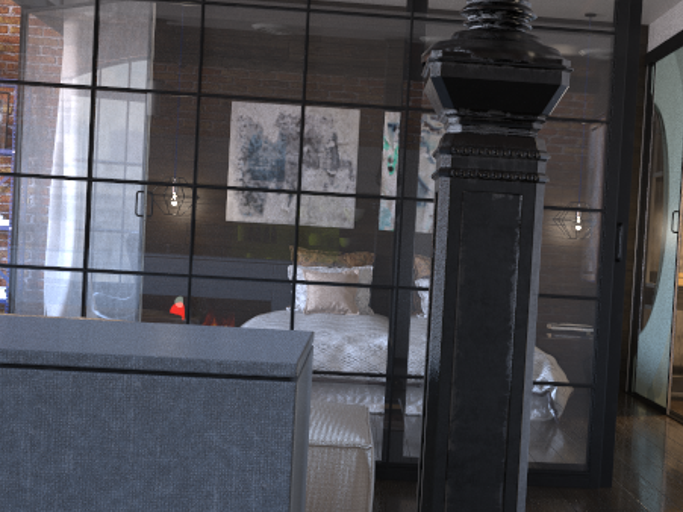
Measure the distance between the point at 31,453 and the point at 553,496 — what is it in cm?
405

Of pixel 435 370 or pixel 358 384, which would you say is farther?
pixel 358 384

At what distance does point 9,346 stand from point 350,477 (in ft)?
9.03

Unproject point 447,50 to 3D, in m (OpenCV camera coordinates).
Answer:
(0.15, -0.29, 1.90)

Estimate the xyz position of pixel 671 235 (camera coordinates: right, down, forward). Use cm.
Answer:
(216, -14, 866)

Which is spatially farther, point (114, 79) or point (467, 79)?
point (114, 79)

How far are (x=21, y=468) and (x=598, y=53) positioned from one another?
4.40 meters

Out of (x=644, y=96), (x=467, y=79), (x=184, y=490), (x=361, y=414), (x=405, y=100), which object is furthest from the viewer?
(x=644, y=96)

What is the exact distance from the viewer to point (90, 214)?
5678 millimetres

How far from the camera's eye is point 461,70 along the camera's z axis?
6.24ft

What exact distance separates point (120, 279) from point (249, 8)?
1.24 m

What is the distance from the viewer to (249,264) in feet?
18.6

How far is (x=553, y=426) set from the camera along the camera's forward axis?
5.66m

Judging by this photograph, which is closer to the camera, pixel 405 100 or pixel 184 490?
pixel 184 490

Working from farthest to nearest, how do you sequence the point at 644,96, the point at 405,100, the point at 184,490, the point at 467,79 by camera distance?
the point at 644,96
the point at 405,100
the point at 467,79
the point at 184,490

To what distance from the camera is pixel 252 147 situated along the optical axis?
18.6 ft

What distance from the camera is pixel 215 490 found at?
165cm

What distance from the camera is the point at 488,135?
193 centimetres

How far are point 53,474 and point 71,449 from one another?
1.5 inches

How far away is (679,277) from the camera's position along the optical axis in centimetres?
937

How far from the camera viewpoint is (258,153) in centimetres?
567

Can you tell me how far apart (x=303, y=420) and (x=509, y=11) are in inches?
26.0

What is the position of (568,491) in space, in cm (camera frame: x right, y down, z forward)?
(95, 99, 555)
